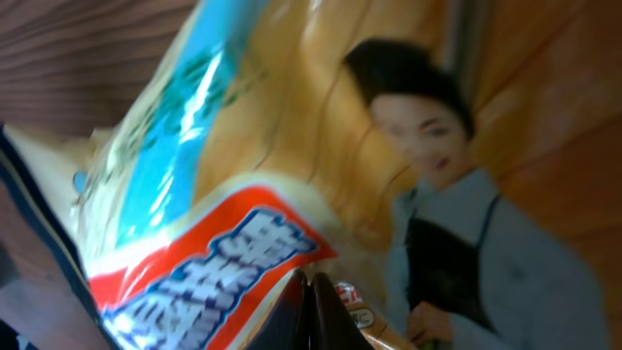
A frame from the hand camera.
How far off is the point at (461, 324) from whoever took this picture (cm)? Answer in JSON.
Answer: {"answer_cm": 10.2}
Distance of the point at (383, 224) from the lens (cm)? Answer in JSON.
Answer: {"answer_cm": 10.1}
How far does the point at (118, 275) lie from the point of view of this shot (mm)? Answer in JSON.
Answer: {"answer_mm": 117}
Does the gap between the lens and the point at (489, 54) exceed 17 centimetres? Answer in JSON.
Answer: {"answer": false}
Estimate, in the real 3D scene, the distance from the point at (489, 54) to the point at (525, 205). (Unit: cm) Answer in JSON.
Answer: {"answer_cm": 4.0}
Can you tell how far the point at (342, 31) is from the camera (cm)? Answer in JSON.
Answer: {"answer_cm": 8.3}
